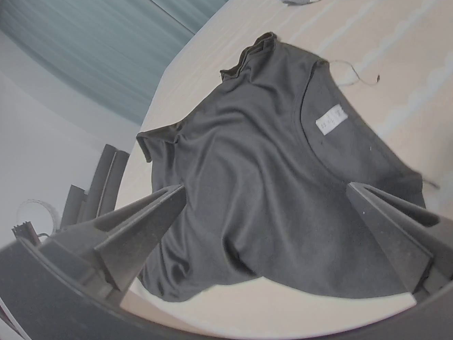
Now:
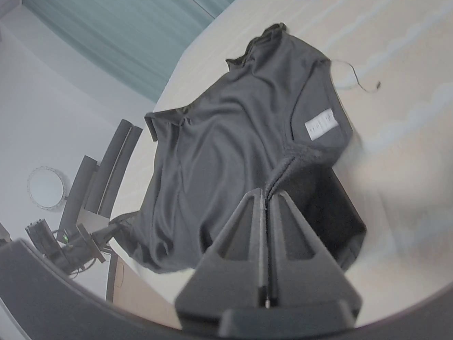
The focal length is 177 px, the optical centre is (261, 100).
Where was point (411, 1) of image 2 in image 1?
[393, 2]
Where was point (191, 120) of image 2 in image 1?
[186, 135]
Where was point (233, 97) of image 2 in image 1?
[232, 106]
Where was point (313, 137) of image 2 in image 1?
[325, 132]
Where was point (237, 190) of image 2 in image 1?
[256, 195]
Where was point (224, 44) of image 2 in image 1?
[210, 57]
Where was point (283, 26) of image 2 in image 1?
[273, 34]
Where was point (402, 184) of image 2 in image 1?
[416, 158]
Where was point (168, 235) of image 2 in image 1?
[181, 255]
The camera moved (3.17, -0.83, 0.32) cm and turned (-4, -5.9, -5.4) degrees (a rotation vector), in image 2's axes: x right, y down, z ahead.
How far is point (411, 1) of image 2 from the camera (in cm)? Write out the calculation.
Match in image 1: (393, 2)
Lens distortion: too large to triangulate
Depth ≈ 16.6 cm
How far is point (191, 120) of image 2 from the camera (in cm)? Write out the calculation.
Match in image 1: (186, 135)
Lens distortion: too large to triangulate
Depth ≈ 42.1 cm
